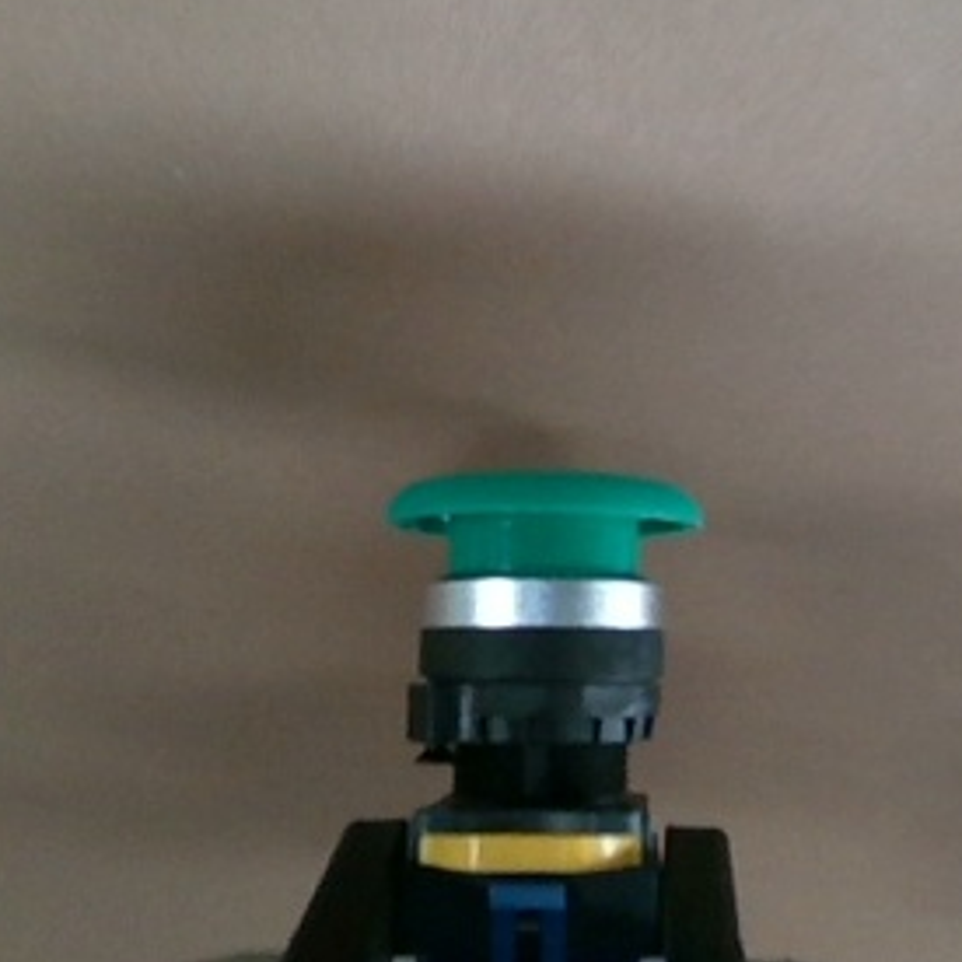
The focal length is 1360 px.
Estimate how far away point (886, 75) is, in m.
0.216
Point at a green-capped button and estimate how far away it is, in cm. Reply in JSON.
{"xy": [508, 519], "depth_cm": 15.5}
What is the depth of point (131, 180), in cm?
21.4
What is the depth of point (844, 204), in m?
0.221
